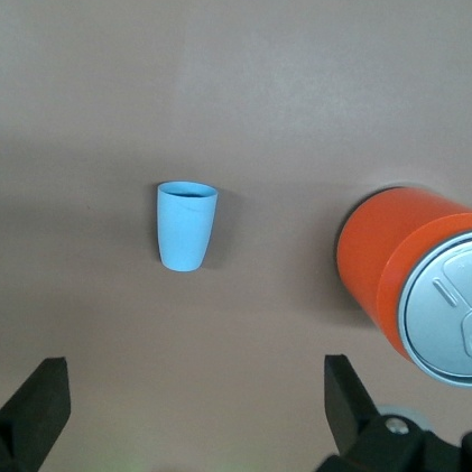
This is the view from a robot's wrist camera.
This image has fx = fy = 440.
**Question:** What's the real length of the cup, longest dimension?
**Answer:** about 0.122m

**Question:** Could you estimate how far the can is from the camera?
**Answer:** about 0.411m

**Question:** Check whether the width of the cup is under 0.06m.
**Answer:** nope

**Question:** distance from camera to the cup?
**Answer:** about 0.539m

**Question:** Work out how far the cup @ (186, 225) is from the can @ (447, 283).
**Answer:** about 0.294m

